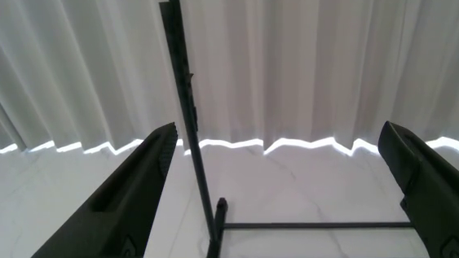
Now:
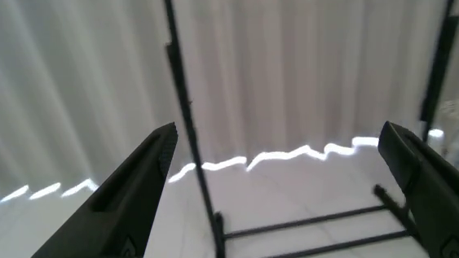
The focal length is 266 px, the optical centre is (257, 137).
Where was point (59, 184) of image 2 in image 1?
[80, 143]
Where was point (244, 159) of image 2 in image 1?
[261, 142]
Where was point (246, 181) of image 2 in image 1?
[260, 166]
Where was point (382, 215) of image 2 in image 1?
[406, 234]
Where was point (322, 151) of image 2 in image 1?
[349, 147]
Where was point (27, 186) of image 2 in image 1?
[52, 142]
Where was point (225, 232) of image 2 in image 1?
[226, 221]
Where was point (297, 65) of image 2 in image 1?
[334, 46]
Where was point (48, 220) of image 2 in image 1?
[64, 177]
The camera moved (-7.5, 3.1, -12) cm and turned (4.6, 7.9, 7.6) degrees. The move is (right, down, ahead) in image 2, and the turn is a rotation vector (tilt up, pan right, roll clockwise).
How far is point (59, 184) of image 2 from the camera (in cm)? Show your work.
In image 1: (80, 143)
Lens distortion: small
Corrected for the turn = (80, 143) rotated by (-4.6, -7.9, -7.6) degrees = (24, 195)
Shift in x = 24 - 59 = -35 px
Pixels from centre = 24 - 257 = -233 px
Depth = (focal length × move right - pixels from centre × move ahead) / shift = (266 × (-7.5) - (-233) × (-12)) / (-35) = (-1995 - 2796) / (-35) = -4791 / (-35) = 136.9 cm
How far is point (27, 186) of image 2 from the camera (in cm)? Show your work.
In image 1: (52, 142)
Lens distortion: too large to triangulate
Depth ≈ 137.7 cm
